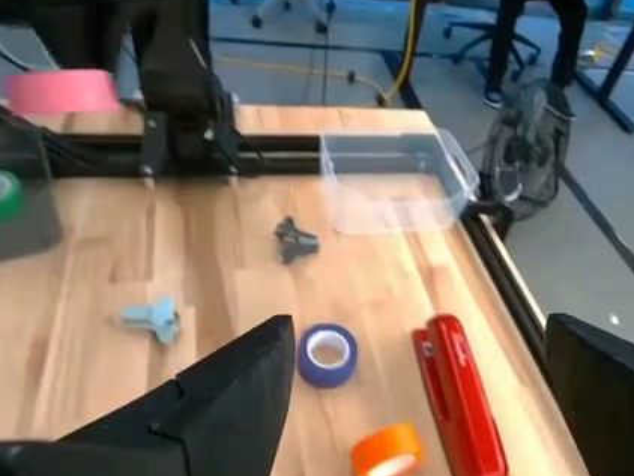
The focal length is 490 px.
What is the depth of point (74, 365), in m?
0.452
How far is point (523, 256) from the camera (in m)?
2.063
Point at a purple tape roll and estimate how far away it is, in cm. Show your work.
Position in the image: (329, 352)
Edge pixels: (328, 323), (328, 388)
Size in pixels = 388 - 323 = 65 px
True size ≈ 6.6 cm
Distance from the camera = focal length * true size / size in pixels = 490 * 6.6 / 65 = 49.8 cm
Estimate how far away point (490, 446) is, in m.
0.427
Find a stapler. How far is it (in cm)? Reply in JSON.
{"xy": [463, 404], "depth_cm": 44.8}
